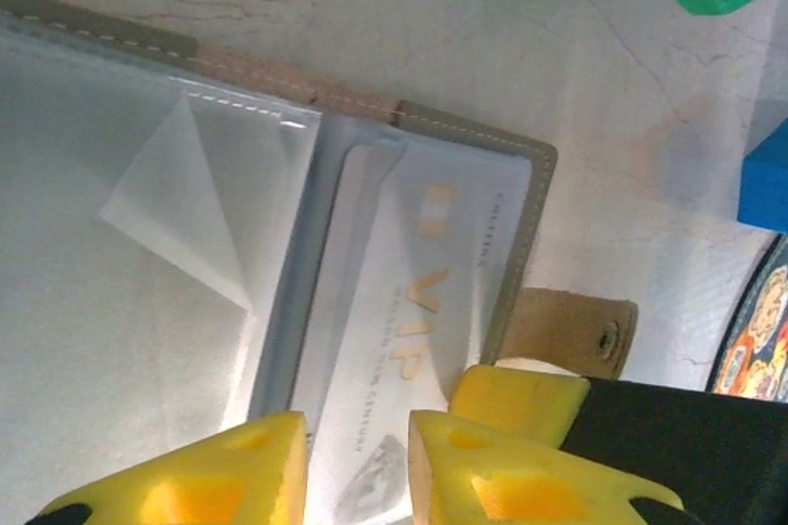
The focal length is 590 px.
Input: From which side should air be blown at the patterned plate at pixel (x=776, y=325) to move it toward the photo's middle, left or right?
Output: right
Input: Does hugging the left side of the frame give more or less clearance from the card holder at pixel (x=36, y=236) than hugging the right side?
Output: less
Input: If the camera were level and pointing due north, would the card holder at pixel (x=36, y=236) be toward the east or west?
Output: west
